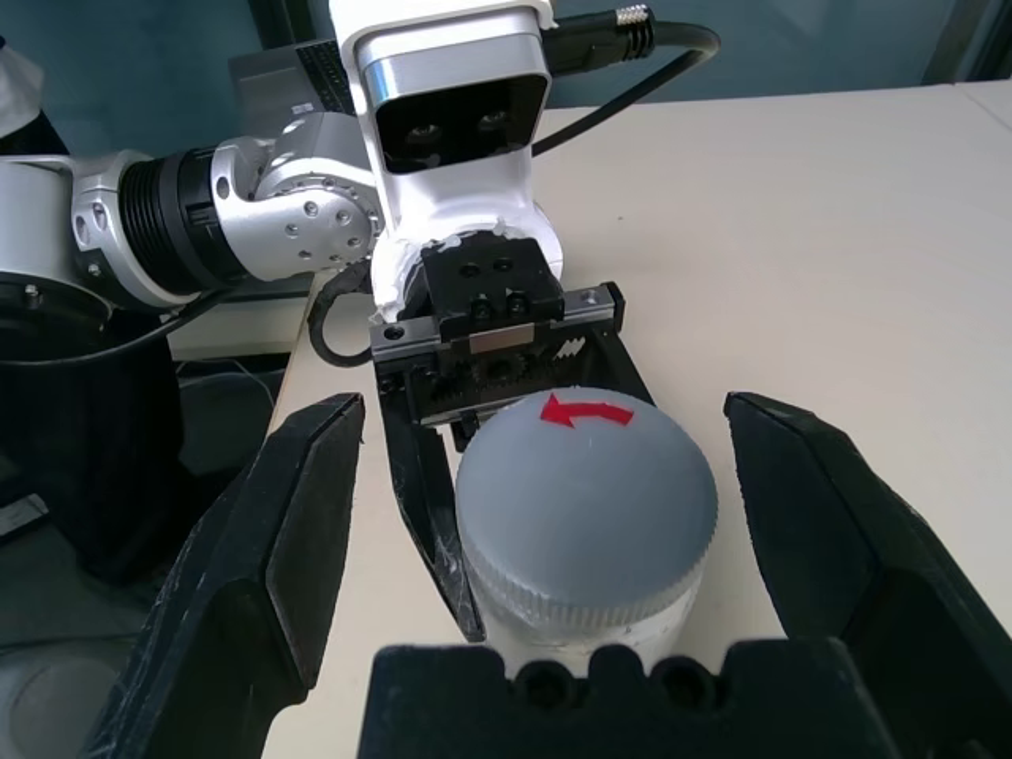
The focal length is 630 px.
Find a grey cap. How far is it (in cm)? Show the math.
Pixel: (589, 494)
Edges: (457, 507), (715, 507)
Size in the image = 715 - 457 = 258 px
Actual size ~ 4.6 cm
Distance from the camera = focal length * actual size / size in the image = 630 * 4.6 / 258 = 11.2 cm
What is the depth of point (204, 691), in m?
0.067
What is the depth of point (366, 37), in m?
0.137
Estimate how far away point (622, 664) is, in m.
0.061
